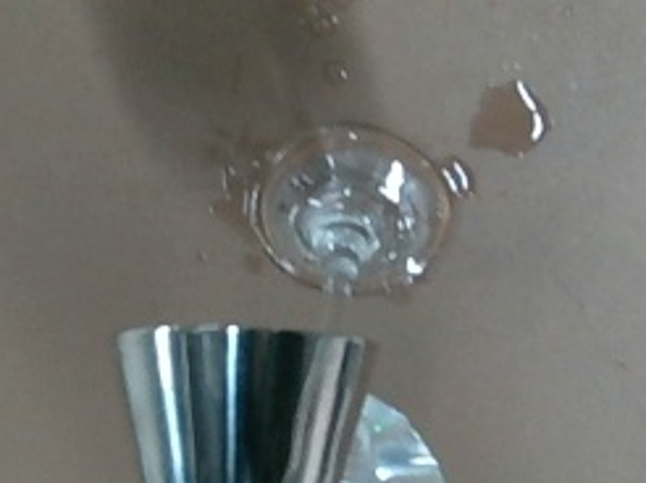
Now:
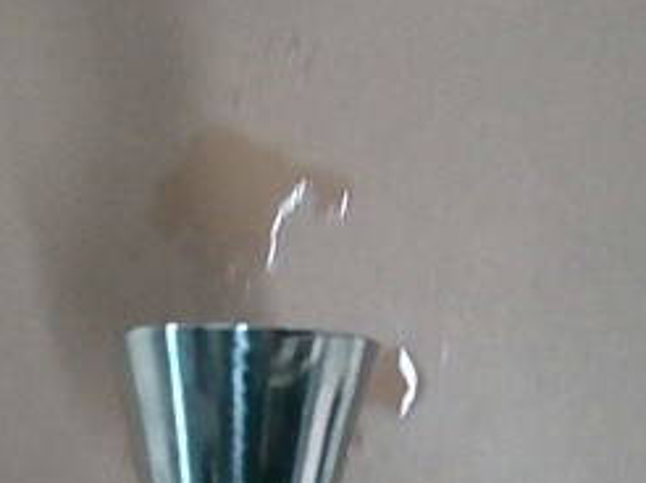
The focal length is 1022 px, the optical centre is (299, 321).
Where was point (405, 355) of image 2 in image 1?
[524, 90]
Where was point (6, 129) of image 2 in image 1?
out of view
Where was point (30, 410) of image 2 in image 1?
[109, 169]
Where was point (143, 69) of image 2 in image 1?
out of view
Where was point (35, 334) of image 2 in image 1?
[100, 90]
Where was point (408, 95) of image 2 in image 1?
out of view
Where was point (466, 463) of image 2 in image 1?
[597, 204]
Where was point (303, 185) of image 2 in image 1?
out of view
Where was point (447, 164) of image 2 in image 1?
out of view
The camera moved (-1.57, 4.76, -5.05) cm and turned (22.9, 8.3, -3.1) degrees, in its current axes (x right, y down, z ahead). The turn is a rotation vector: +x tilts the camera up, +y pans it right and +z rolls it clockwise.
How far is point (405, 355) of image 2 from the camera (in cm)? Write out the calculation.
Match in image 1: (524, 90)
Lens distortion: small
With the camera's turn undone = (524, 90) rotated by (-22.9, -8.3, 3.1) degrees = (370, 513)
Disparity in y = 513 − 355 = 158 px
Pixels from centre = 513 − 321 = 192 px
Depth = (focal length × move down − pixels from centre × move ahead) ÷ disparity = (1022 × 4.76 − 192 × (-5.05)) ÷ 158 = (4864.72 − (-969.6)) ÷ 158 = 5834.32 ÷ 158 = 36.9 cm
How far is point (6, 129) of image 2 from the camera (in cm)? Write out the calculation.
Match in image 1: out of view, so can't triangulate
Depth by eye ≈ 35.1 cm
